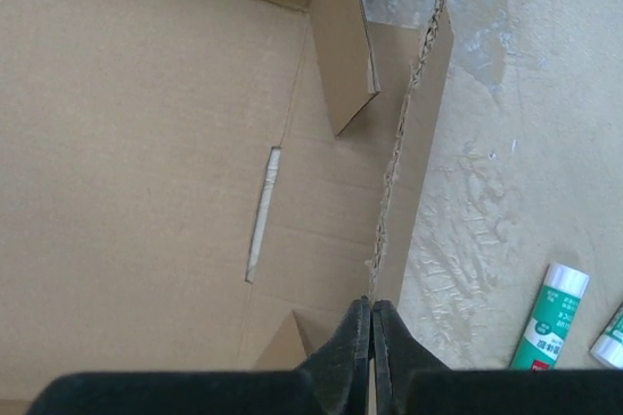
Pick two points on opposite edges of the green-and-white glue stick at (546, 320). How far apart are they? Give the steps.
Real size ≈ 1.8 cm
Edge pixels: (532, 314), (568, 329)
Size in the image = √((568 − 532)² + (329 − 314)²) = 39 px
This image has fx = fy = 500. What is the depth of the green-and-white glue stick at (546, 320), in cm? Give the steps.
Distance = focal length × real size / size in the image = 500 × 1.8 / 39 = 23.1 cm
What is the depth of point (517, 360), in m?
0.250
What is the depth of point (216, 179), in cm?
20.6
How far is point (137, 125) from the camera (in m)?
0.195
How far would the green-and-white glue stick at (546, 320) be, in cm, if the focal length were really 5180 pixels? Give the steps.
Distance = focal length × real size / size in the image = 5180 × 1.8 / 39 = 239.1 cm
